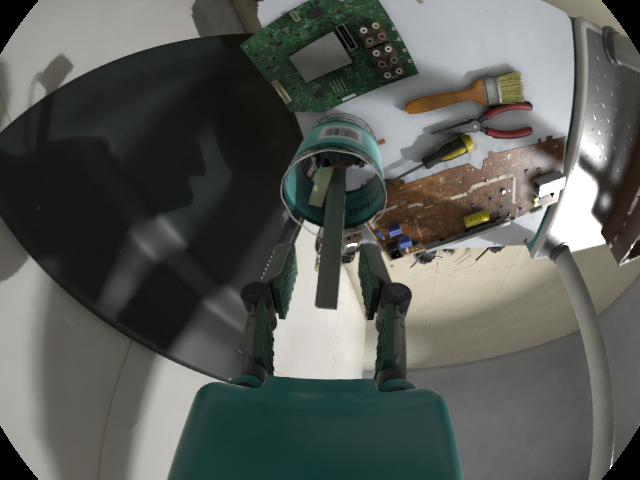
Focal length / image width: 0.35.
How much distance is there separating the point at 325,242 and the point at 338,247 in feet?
0.041

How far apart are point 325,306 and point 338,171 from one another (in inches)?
5.53

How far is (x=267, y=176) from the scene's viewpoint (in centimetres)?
29.6

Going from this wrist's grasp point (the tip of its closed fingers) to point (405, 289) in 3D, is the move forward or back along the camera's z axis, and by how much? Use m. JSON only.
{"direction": "back", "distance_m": 0.038}

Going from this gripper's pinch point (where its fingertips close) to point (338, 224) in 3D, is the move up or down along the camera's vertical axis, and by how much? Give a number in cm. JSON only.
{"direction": "up", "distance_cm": 3.3}

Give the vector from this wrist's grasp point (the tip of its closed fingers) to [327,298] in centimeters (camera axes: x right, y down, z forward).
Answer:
(0.2, 2.8, 3.9)

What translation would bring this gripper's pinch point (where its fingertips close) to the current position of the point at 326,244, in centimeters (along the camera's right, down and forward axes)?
(0.1, -1.5, 6.0)

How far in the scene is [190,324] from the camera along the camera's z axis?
187 mm

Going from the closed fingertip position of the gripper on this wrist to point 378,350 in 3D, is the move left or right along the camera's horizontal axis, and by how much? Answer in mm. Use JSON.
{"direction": "right", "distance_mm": 20}

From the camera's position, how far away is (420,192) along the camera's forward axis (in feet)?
0.945

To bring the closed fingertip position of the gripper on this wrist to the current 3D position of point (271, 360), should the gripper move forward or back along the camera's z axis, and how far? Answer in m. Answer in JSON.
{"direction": "back", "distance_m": 0.047}

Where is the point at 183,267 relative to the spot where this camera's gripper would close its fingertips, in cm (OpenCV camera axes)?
(-13.2, 0.6, 4.6)

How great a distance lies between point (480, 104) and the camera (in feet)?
0.624

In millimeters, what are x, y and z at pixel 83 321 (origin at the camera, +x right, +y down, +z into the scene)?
(-185, 64, 94)

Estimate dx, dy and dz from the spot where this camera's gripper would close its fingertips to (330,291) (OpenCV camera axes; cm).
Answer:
(0.4, 2.2, 4.1)

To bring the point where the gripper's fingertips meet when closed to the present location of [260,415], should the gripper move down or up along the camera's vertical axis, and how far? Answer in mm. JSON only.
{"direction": "down", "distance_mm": 23}

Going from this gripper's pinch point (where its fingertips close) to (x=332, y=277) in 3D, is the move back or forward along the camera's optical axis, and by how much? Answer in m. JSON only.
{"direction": "forward", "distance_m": 0.046}

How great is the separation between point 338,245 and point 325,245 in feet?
0.037

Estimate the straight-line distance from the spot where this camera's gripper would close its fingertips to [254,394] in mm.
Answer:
94

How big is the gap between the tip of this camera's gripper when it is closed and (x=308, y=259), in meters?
0.419
